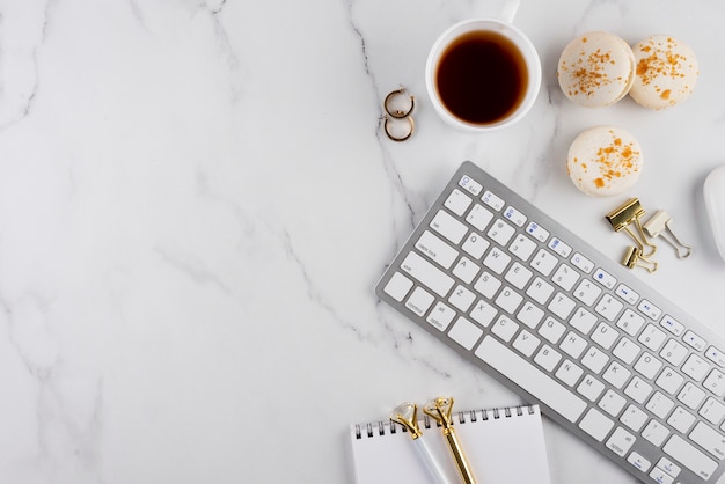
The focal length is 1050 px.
estimated width of the gold binder clip at pixel <627, 220>: 2.5cm
estimated width of the black coffee in mug: 6.5cm
estimated width of the white macaron at pixel <597, 70>: 5.1cm
estimated depth of the gold binder clip at pixel <627, 220>: 74.2cm
length estimate for the spacebar key at pixel <531, 379>: 8.6cm
